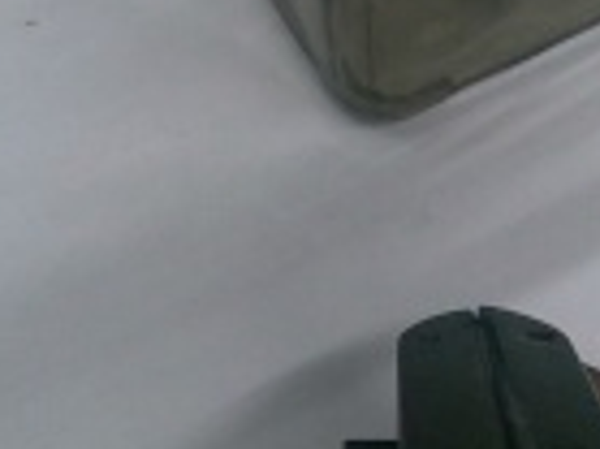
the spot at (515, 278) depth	12.5 cm.
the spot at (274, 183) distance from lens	13.4 cm.
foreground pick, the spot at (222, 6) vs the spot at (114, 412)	The spot at (114, 412).
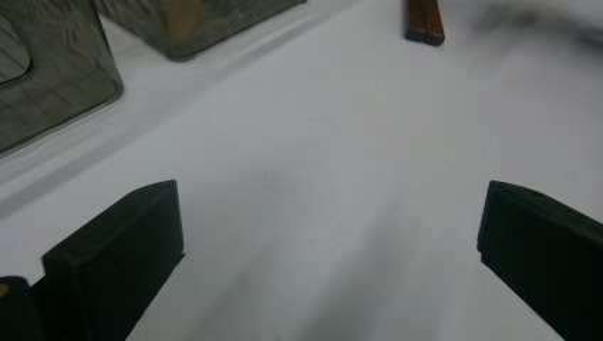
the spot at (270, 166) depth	16.3 cm.
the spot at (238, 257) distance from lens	13.2 cm.
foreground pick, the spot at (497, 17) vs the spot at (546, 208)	The spot at (546, 208).
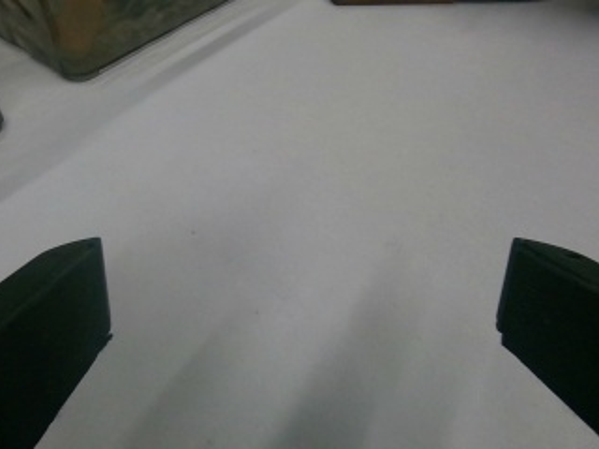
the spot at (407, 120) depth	22.0 cm.
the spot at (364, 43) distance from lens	25.8 cm.
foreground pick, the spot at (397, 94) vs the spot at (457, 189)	The spot at (457, 189).
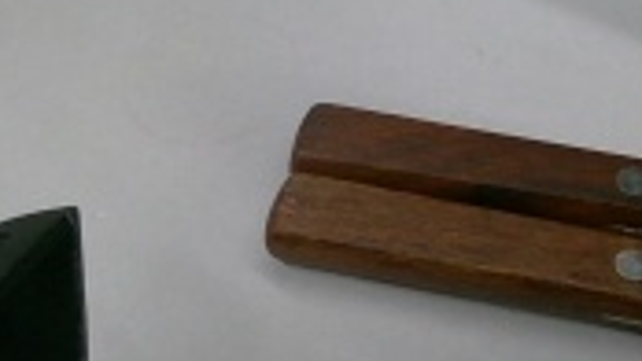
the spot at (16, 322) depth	7.0 cm.
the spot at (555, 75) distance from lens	16.6 cm.
